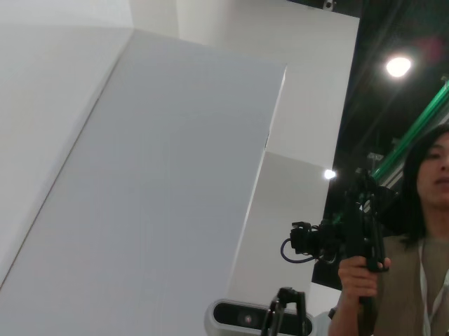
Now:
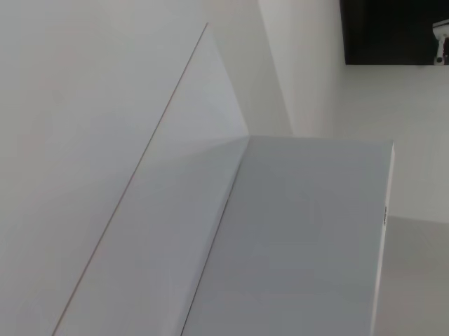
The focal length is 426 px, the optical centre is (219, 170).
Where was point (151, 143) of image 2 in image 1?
out of view
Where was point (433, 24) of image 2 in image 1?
out of view
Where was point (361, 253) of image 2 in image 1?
[238, 173]
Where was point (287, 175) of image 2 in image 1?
[172, 81]
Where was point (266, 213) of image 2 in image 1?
[143, 120]
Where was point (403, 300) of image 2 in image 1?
[256, 228]
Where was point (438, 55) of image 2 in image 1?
[328, 1]
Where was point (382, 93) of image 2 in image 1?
[270, 26]
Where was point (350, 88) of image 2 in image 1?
[241, 14]
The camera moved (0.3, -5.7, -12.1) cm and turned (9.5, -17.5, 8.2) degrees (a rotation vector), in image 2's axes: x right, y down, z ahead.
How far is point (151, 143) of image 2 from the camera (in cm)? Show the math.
Match in image 1: out of view, so can't triangulate
Depth by eye ~ 78.7 cm
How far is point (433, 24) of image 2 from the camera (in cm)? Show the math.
Match in image 1: out of view, so can't triangulate
Depth by eye ~ 235.5 cm
